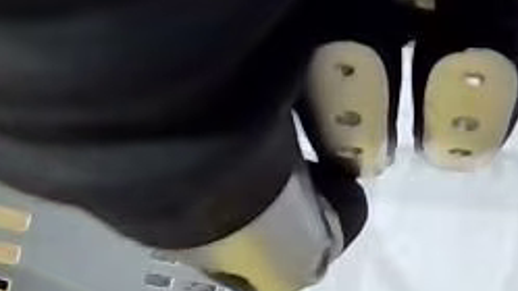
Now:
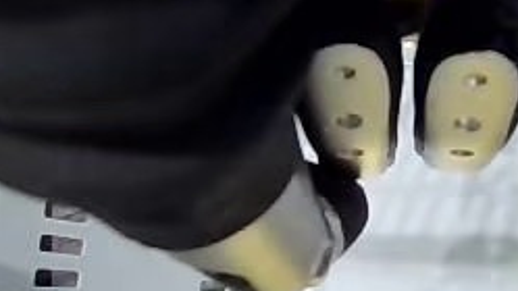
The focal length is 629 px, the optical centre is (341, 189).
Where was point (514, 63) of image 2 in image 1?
on the gripper
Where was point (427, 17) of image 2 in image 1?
on the gripper
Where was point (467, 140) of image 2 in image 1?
on the gripper
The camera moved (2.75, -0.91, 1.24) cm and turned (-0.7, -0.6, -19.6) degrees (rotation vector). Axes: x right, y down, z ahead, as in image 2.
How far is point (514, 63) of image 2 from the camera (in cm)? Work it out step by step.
Same point in image 1: it moves with the camera, so can't triangulate
Estimated depth ≈ 8.2 cm
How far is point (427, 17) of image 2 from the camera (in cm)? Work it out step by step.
Same point in image 1: it moves with the camera, so can't triangulate
Estimated depth ≈ 8.4 cm
